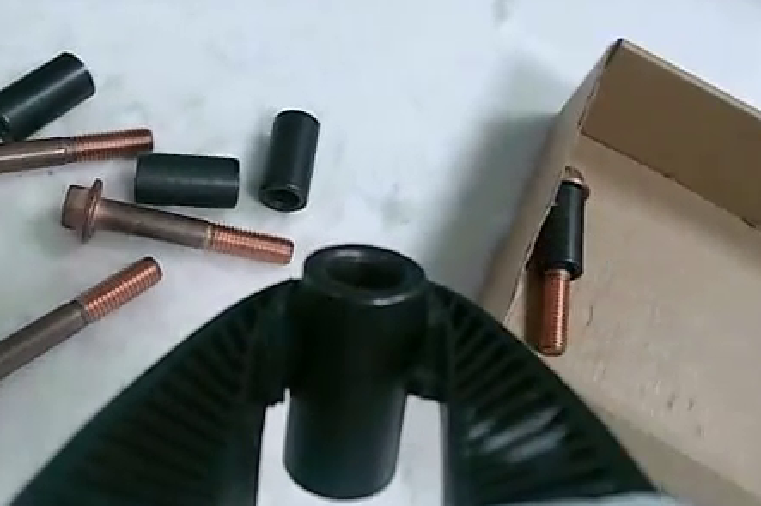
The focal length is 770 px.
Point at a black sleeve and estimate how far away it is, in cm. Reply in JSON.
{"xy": [342, 367], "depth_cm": 12.1}
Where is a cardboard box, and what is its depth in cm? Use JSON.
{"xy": [753, 170], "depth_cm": 30.8}
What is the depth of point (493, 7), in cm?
35.9
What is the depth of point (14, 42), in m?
0.28
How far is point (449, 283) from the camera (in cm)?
27.6
